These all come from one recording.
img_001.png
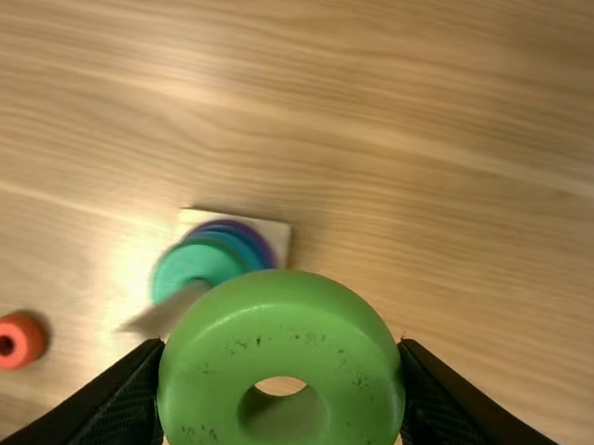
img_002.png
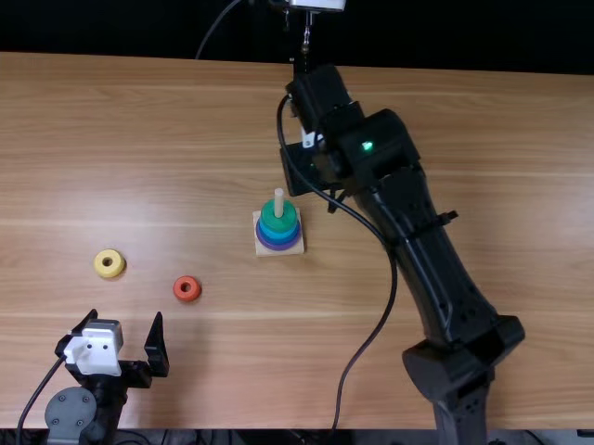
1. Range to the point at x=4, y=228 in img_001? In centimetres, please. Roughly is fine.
Approximately 31 centimetres.
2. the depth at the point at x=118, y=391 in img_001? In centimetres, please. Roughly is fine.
Approximately 7 centimetres.
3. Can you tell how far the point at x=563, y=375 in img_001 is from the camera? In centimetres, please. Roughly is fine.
Approximately 32 centimetres.
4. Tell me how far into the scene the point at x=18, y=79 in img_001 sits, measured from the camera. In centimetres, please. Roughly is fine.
Approximately 31 centimetres.
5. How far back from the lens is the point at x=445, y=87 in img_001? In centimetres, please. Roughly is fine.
Approximately 31 centimetres.
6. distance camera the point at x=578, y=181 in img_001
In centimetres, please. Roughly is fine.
Approximately 31 centimetres.
